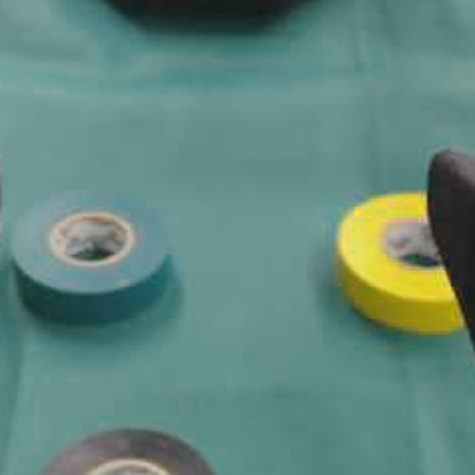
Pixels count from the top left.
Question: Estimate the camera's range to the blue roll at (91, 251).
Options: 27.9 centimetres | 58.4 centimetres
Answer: 58.4 centimetres

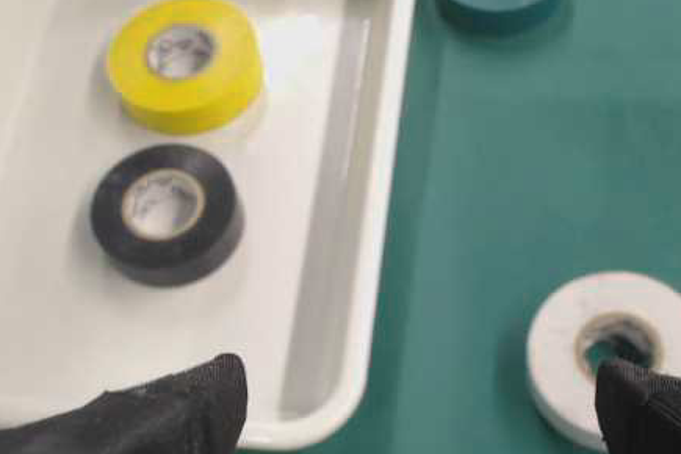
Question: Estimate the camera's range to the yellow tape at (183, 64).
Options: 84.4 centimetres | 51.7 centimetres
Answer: 51.7 centimetres

